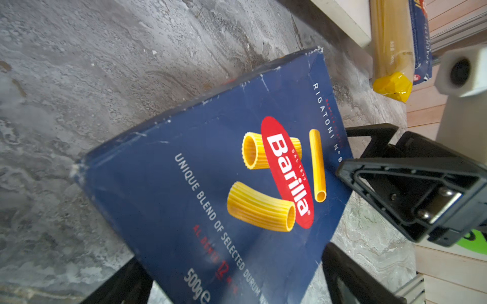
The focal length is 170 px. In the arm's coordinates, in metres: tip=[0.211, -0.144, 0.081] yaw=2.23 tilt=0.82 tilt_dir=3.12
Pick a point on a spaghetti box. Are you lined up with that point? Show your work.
Spaghetti box: at (210, 185)
Spot straight below the gripper: (236, 255)
Gap right in the picture ≈ -0.017 m
Gap up in the picture ≈ 0.036 m
Picture right, in the arm's axes = (cos(yaw), sin(yaw)) = (cos(2.23), sin(2.23)) = (-0.612, 0.790)
Picture up, in the arm's axes = (-sin(yaw), cos(yaw)) = (-0.790, -0.612)
Move = gap right × picture right + gap up × picture up = -0.017 × (-0.612, 0.790) + 0.036 × (-0.790, -0.612) = (-0.018, -0.035) m
Target = tip + move = (0.211, -0.144) + (-0.018, -0.035) = (0.193, -0.179) m
Length of the move = √((-0.018)² + (-0.035)²) = 0.039 m
Lined up (within 0.02 m)? 0.039 ≥ 0.02, so no
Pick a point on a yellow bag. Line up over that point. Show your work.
Yellow bag: at (389, 12)
Spot straight below the gripper: (236, 255)
Gap right in the picture ≈ 0.254 m
Gap up in the picture ≈ 0.269 m
Picture right, in the arm's axes = (cos(yaw), sin(yaw)) = (cos(2.23), sin(2.23)) = (-0.612, 0.790)
Picture up, in the arm's axes = (-sin(yaw), cos(yaw)) = (-0.790, -0.612)
Move = gap right × picture right + gap up × picture up = 0.254 × (-0.612, 0.790) + 0.269 × (-0.790, -0.612) = (-0.368, 0.036) m
Target = tip + move = (0.211, -0.144) + (-0.368, 0.036) = (-0.157, -0.108) m
Length of the move = √((-0.368)² + 0.036²) = 0.370 m
Already lined up (within 0.02 m)? 0.370 ≥ 0.02, so no
